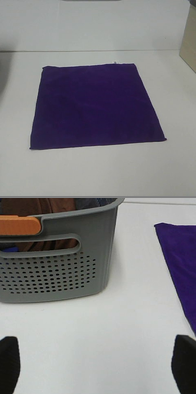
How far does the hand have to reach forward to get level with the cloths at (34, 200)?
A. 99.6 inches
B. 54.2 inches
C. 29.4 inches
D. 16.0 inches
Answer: D
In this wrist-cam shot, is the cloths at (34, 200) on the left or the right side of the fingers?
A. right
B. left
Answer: B
